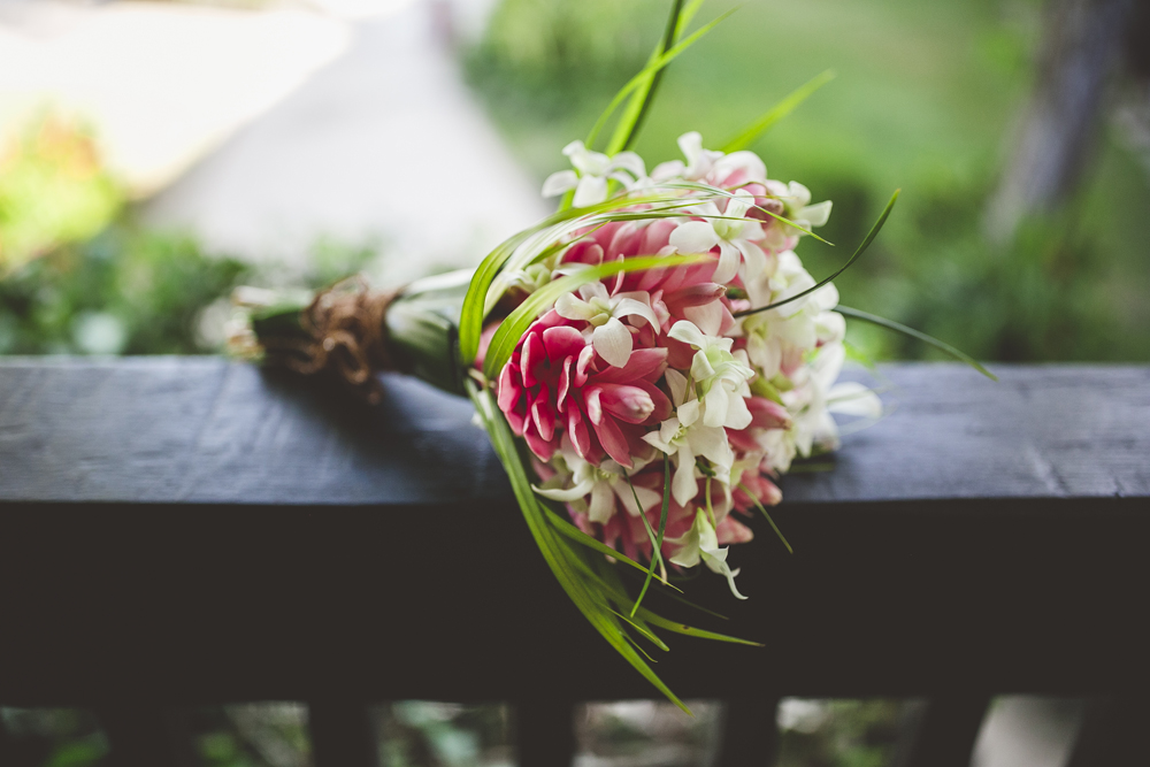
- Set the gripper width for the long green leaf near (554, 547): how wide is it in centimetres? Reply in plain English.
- Around 1.0cm across.
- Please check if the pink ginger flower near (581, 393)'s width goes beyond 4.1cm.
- Yes
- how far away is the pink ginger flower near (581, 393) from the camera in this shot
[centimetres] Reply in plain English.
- About 41.3cm from the camera.
